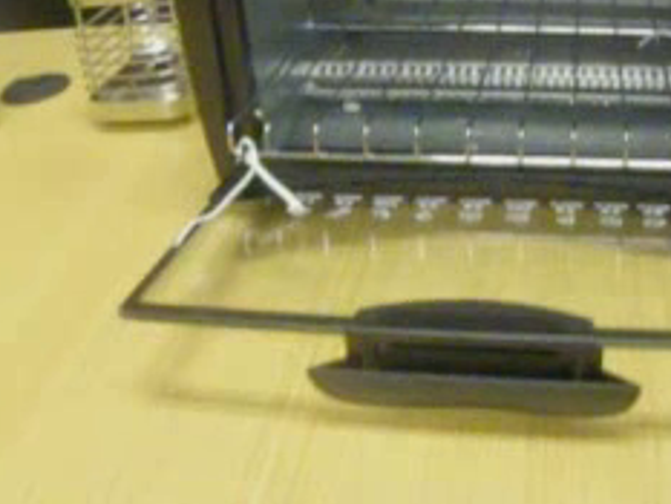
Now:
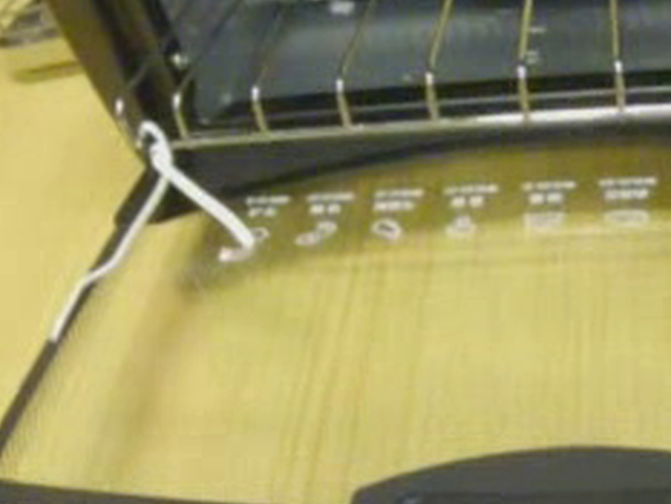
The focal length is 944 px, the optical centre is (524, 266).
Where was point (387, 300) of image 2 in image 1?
[367, 272]
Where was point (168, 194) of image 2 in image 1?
[249, 183]
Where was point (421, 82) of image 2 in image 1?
[412, 142]
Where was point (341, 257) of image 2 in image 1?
[341, 245]
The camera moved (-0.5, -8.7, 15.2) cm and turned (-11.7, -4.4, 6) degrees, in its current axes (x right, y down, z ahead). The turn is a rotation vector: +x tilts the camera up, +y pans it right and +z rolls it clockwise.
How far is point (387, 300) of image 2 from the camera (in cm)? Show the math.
Same point in image 1: (367, 272)
Lens distortion: small
Corrected for the turn = (367, 272) rotated by (11.7, 4.4, -6) degrees = (430, 91)
Shift in y = 91 - 300 = -209 px
Pixels from centre = 91 - 266 = -175 px
Depth = (focal length * move down - pixels from centre * move ahead) / shift = (944 * (-8.7) - (-175) * 15.2) / (-209) = (-8212.8 - (-2660)) / (-209) = -5552.8 / (-209) = 26.6 cm
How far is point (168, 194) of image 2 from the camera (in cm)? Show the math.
Same point in image 1: (249, 183)
Lens distortion: too large to triangulate
Depth by eye ≈ 26.2 cm
